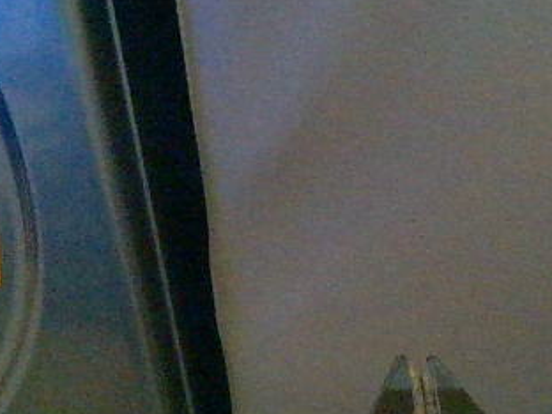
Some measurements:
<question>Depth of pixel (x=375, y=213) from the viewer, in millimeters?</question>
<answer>340 mm or so.</answer>
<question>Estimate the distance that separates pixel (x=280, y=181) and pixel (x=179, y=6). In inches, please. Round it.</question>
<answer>I'd say 4 in.</answer>
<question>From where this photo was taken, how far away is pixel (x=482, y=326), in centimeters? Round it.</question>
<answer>It's roughly 36 cm from the lens.</answer>
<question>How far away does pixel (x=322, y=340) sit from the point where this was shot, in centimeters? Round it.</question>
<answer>39 cm.</answer>
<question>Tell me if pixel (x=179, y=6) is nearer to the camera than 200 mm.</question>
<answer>no</answer>
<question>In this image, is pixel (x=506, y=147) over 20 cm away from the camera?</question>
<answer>yes</answer>
